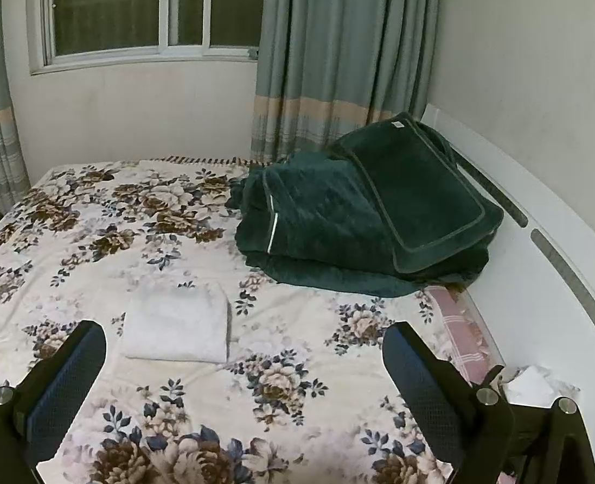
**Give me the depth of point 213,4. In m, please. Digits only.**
1.55

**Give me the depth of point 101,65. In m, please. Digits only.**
1.48

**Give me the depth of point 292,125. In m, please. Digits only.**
1.84

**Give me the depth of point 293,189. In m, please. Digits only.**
1.21

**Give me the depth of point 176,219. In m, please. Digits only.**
1.26

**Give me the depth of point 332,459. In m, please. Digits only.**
0.65

